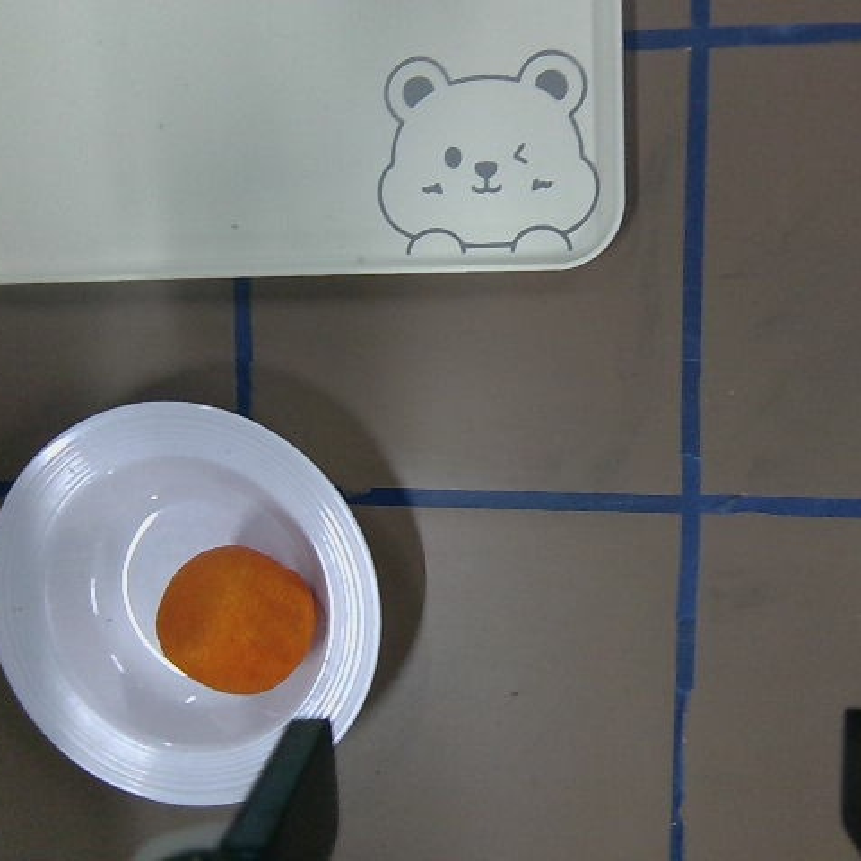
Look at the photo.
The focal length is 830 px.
In this image, is the white round plate located at column 146, row 485 less than 20 centimeters from the tips of the fingers? Return a boolean. False
In this image, is the orange located at column 237, row 610 less than 20 centimeters from the tips of the fingers? Return a boolean. False
